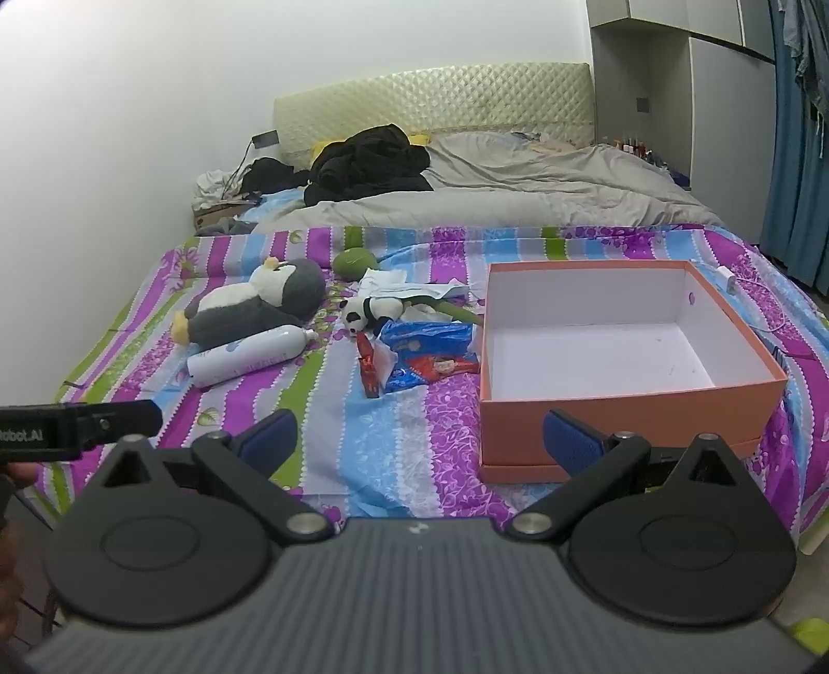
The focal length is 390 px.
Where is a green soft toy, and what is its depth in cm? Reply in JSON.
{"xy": [349, 265], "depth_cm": 85.0}
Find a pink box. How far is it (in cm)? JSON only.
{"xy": [628, 345], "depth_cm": 54.6}
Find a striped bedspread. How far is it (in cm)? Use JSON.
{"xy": [395, 454], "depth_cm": 43.8}
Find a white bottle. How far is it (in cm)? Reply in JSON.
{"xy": [263, 349], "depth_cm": 61.8}
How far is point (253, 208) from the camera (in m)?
1.706
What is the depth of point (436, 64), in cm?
181.2
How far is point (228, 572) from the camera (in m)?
0.041
